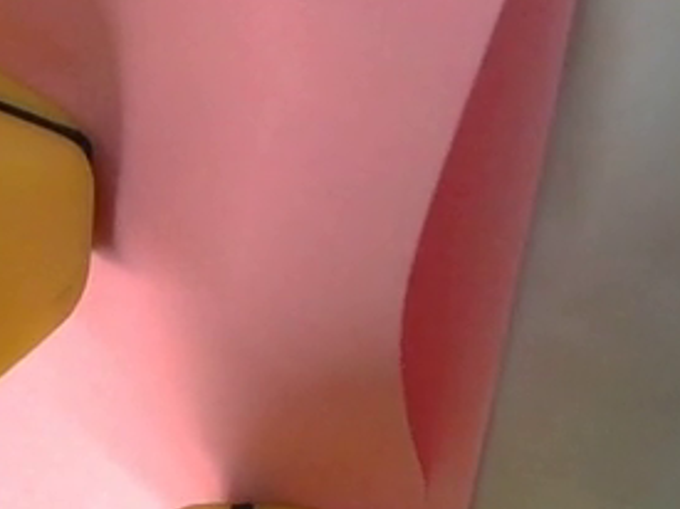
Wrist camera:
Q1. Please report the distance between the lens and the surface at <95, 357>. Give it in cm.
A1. 9.4

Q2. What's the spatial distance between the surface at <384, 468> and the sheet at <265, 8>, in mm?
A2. 39

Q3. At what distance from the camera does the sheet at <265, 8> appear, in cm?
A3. 7.1

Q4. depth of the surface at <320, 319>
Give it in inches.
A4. 3.2

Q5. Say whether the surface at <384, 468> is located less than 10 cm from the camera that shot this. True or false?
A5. true

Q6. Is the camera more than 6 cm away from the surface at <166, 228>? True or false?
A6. true

